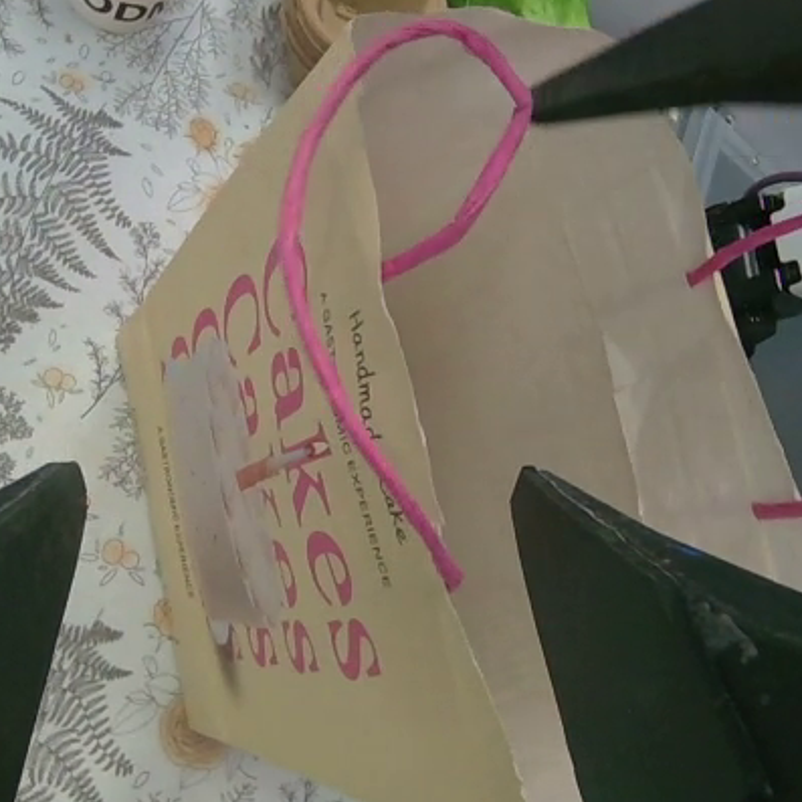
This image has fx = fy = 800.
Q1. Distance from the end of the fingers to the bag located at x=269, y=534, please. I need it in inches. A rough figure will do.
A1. Around 4 inches, I'd say.

